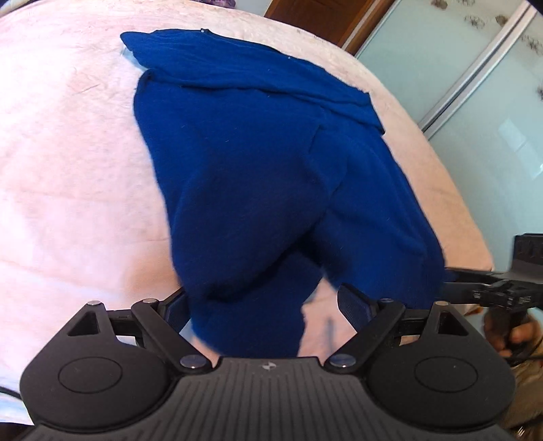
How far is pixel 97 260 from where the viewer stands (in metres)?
0.13

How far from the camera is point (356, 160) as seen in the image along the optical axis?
0.28m

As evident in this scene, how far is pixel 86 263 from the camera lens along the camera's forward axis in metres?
0.12

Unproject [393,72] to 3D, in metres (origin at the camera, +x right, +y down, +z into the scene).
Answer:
(0.653, -0.804, 1.040)

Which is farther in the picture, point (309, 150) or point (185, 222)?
point (309, 150)

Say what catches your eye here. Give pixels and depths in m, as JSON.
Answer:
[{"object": "pale pink bedspread", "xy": [68, 163], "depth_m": 0.146}]

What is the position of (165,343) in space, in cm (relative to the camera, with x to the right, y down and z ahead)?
(-3.2, 3.6, 6.7)

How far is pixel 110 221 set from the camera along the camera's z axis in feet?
0.47

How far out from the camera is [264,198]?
0.19 meters

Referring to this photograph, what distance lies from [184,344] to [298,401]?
38 mm

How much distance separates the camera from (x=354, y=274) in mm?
198

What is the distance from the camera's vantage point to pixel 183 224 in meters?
0.16

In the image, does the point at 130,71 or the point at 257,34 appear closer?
the point at 130,71

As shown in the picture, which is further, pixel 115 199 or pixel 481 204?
pixel 481 204

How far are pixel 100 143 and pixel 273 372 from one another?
0.686 feet

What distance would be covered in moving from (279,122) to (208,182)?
0.14 meters

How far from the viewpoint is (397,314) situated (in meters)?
0.08

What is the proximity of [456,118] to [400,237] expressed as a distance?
91.2 cm
